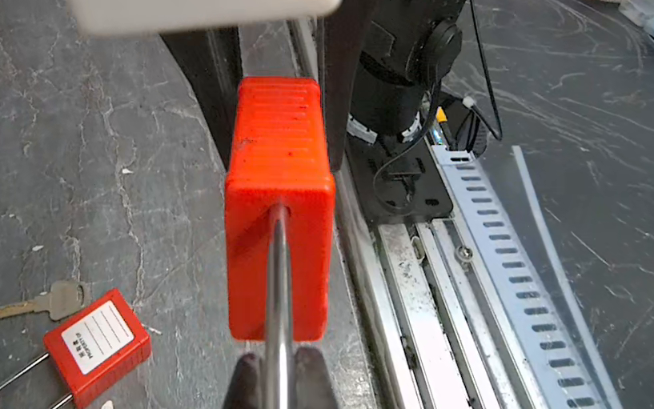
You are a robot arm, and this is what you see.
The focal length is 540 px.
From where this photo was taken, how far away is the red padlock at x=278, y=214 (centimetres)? roughly 9.9 cm
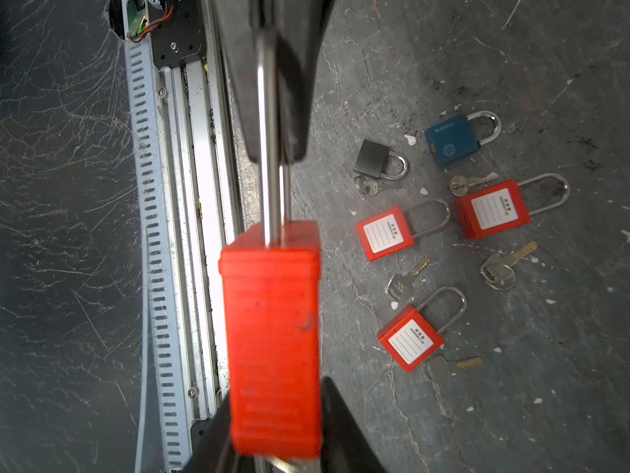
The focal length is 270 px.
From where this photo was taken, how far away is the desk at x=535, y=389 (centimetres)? roughly 26.9 cm
